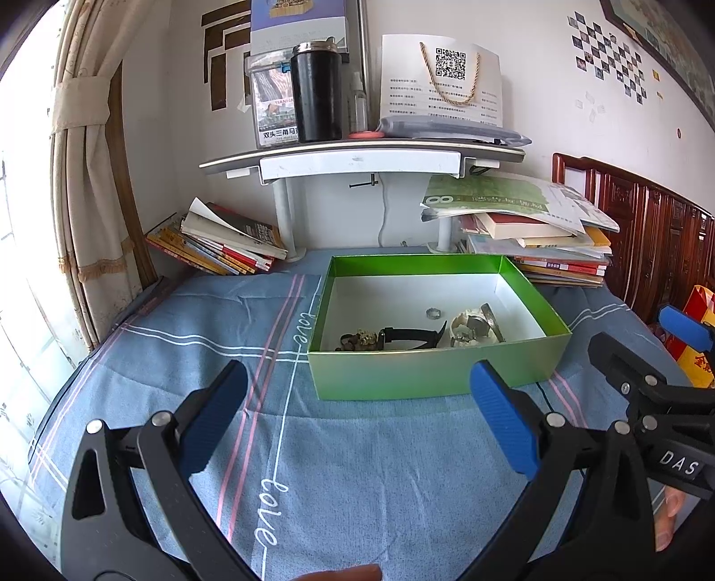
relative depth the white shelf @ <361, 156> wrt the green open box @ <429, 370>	5.4 cm
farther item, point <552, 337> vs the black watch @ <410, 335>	the black watch @ <410, 335>
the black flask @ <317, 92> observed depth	31.0 cm
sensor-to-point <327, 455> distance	21.5 cm
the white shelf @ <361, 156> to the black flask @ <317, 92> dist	13.1 cm
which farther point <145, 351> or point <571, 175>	point <571, 175>
